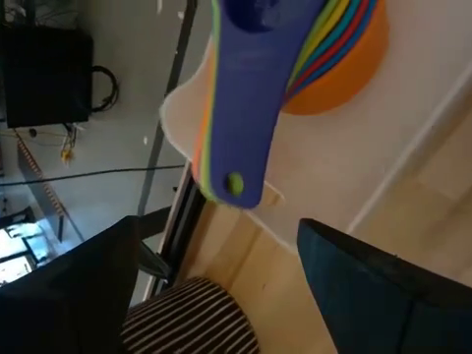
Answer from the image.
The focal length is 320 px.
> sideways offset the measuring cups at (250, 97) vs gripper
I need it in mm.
12 mm to the right
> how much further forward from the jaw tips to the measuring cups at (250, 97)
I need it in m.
0.043 m
